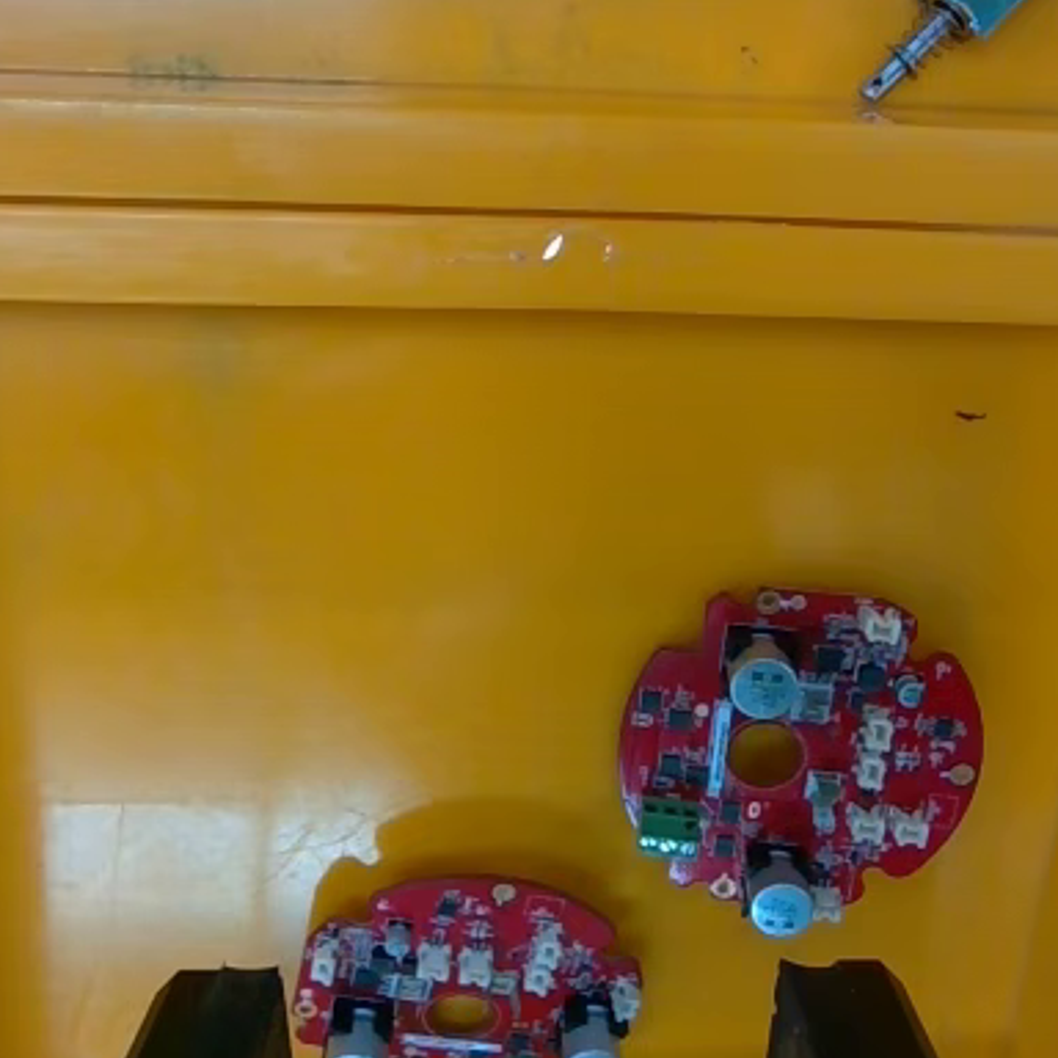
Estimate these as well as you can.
Suppose the arm on whichever side of the frame is closer handles the circuit board @ (852,750). Is that the left-side arm?
Answer: no
A hand reaching in from which edge of the photo is more likely to knock the yellow bin @ (351,224), left or right?
Answer: left
Which border of the frame, left or right, lies nearest the circuit board @ (852,750)?
Answer: right
